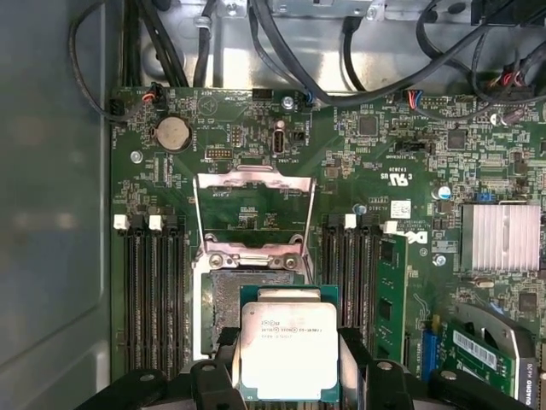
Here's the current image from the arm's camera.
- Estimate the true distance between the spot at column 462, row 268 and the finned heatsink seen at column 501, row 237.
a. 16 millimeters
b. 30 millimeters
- b
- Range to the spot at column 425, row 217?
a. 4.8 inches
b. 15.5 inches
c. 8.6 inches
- c
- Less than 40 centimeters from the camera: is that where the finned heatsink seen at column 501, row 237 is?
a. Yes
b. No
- a
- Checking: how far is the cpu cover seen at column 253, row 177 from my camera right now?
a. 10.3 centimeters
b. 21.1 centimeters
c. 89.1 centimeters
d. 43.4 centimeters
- b
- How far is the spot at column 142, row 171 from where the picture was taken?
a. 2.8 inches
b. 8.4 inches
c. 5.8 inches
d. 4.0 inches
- b
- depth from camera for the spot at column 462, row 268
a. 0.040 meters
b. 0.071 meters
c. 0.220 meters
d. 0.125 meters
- c
